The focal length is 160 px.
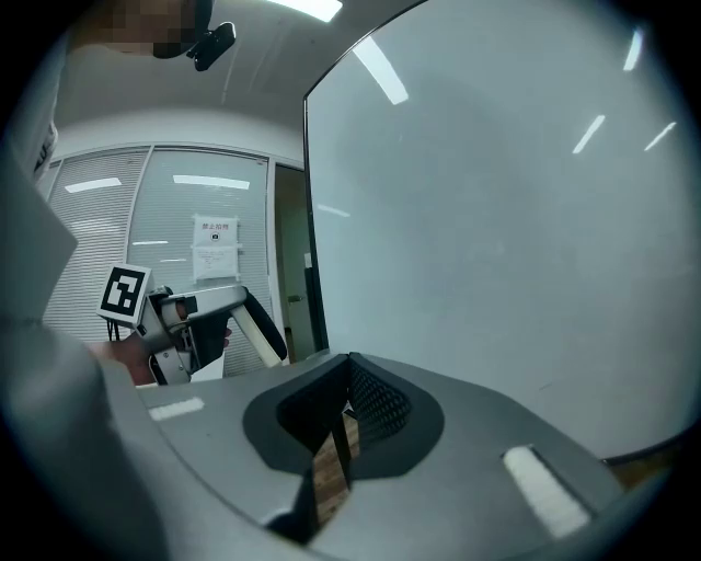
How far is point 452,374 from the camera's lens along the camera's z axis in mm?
164

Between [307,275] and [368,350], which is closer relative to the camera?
[368,350]

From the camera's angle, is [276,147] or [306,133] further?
[276,147]

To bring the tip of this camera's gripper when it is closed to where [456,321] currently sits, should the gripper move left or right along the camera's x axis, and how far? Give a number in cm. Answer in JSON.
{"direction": "right", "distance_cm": 12.3}

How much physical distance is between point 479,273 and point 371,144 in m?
0.239

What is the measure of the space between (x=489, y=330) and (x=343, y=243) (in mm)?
238

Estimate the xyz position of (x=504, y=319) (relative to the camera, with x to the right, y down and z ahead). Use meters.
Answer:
(0.151, 0.042, 0.127)

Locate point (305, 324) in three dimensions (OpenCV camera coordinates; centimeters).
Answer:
(-42.2, 43.3, 144.0)

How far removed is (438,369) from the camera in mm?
177

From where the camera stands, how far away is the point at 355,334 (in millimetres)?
276

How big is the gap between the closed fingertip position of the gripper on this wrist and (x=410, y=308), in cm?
12.7

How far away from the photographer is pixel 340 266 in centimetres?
29.0

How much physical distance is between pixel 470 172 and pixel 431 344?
0.202 meters

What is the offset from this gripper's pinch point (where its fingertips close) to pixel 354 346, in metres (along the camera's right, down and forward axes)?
(0.012, 0.070, 0.174)

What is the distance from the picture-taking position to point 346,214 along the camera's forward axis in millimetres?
269

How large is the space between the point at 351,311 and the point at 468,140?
289 millimetres

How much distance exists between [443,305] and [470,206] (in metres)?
0.111

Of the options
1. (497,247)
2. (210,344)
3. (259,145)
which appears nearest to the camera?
(497,247)

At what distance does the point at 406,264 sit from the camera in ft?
0.663

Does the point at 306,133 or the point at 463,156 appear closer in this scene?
the point at 463,156

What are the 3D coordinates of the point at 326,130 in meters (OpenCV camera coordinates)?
(-0.054, -0.320, 0.291)

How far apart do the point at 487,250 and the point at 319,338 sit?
1.068 ft

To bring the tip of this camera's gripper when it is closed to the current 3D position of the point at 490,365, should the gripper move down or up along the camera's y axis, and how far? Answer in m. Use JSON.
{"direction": "down", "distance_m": 0.042}

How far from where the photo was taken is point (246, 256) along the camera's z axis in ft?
3.709

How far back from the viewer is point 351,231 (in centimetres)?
26.4

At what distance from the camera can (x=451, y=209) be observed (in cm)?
15.7

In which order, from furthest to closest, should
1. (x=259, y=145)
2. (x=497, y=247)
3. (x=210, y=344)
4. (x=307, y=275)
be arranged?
(x=259, y=145)
(x=307, y=275)
(x=210, y=344)
(x=497, y=247)
